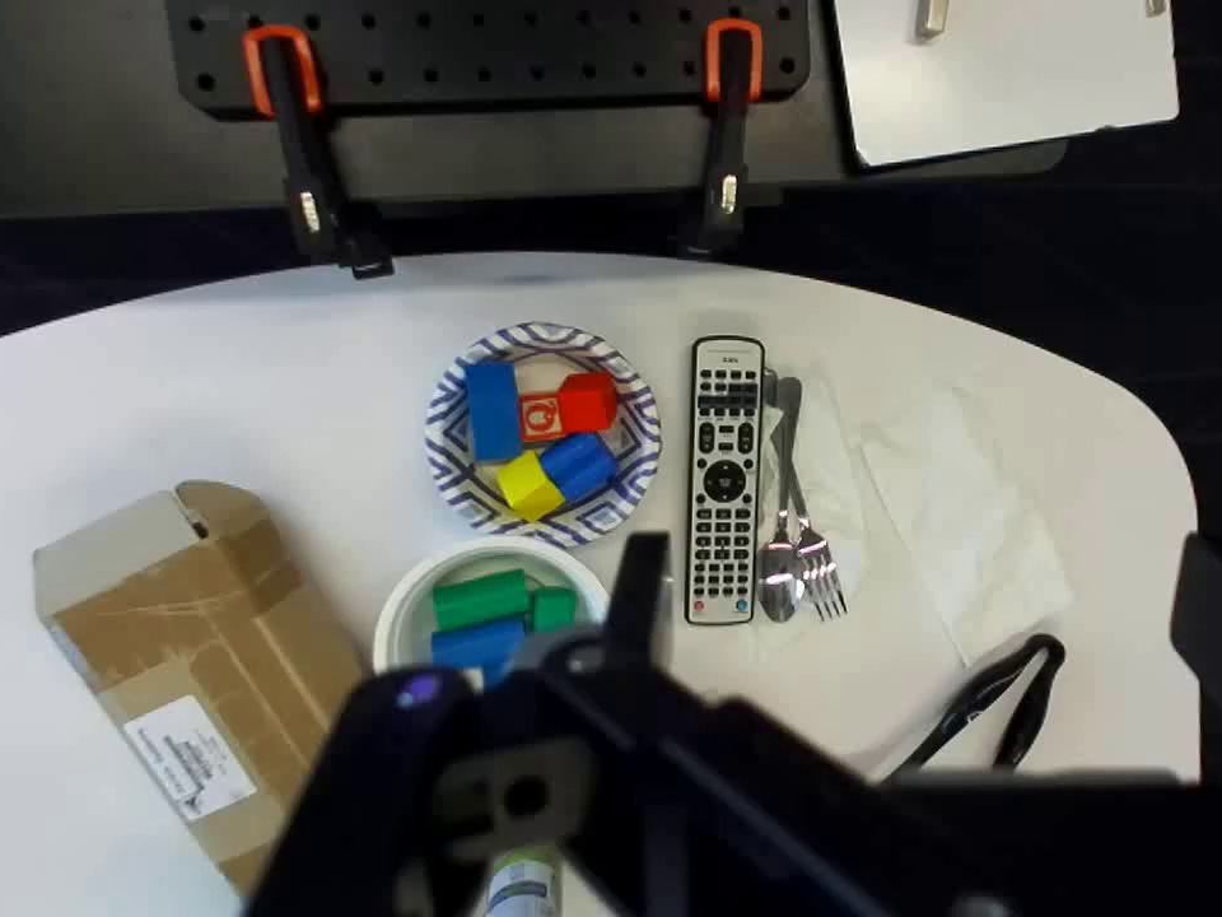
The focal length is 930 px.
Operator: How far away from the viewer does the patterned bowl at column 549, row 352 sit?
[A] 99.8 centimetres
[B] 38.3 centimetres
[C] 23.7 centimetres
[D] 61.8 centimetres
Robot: D
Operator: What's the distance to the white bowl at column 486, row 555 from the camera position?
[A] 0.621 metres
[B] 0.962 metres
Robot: A
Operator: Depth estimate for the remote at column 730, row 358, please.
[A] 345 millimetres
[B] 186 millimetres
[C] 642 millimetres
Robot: C
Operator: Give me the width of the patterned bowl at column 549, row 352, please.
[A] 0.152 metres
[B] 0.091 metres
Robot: A
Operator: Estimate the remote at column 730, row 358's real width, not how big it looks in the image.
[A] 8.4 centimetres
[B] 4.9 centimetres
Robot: B
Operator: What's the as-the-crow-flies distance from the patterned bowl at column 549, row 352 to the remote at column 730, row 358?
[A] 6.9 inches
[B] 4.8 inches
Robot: B
